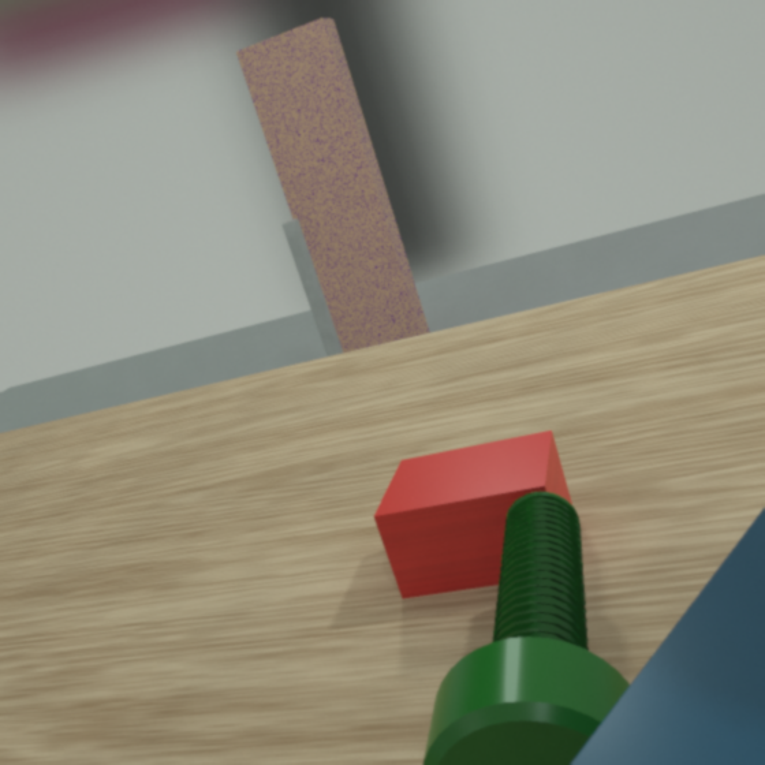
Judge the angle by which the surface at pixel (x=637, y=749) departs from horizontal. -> Approximately 0 deg.
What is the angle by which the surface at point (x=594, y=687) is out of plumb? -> Approximately 45 deg.
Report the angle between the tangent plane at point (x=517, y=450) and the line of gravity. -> Approximately 90 deg.
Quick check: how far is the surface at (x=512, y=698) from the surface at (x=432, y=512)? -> Approximately 104 millimetres.
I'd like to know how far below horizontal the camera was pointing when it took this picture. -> Approximately 15 deg.
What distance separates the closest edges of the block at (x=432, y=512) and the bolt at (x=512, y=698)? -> Approximately 4 millimetres.
